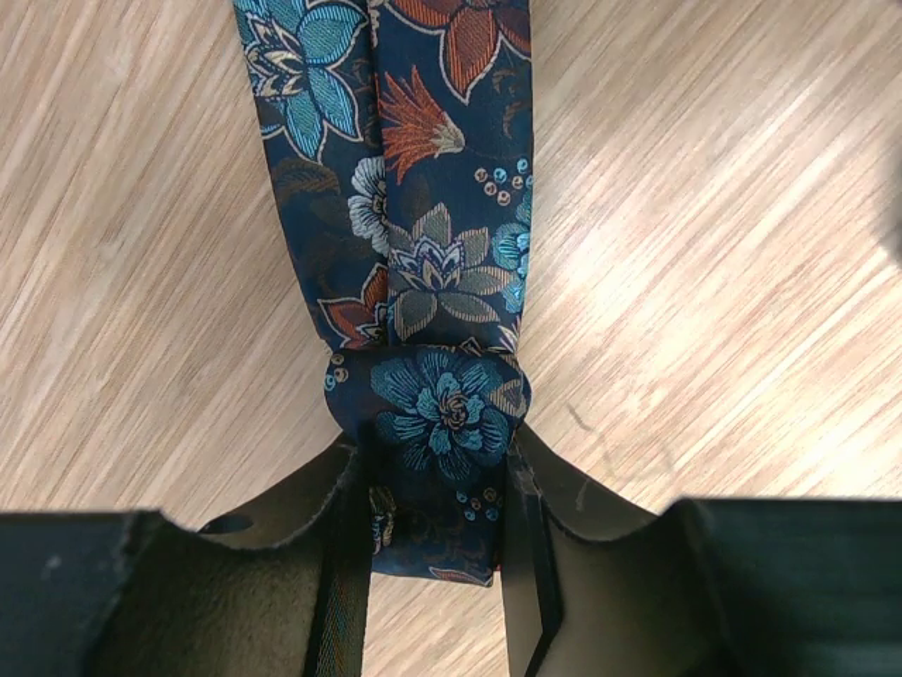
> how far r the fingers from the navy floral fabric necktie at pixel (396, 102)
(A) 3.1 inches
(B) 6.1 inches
A
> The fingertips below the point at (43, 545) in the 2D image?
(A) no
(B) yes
A
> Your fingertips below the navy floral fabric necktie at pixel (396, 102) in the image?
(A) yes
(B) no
A
